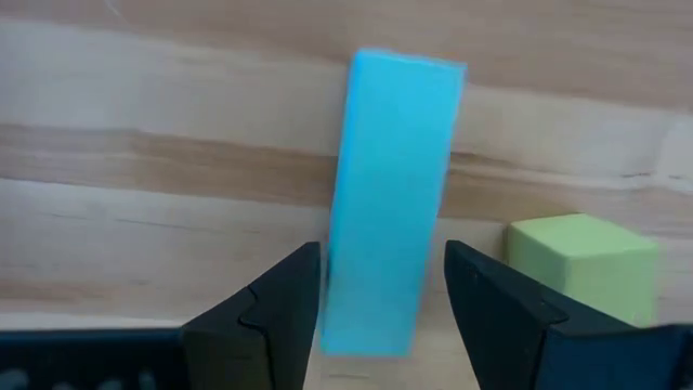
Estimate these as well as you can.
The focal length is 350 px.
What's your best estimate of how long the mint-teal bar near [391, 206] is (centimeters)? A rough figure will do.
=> 9 centimeters
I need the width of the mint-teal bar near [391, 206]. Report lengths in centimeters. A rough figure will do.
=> 3 centimeters
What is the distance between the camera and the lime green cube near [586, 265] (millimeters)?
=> 97 millimeters
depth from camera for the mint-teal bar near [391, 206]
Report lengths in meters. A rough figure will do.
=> 0.10 meters
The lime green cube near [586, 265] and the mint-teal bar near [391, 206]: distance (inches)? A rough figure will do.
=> 2 inches
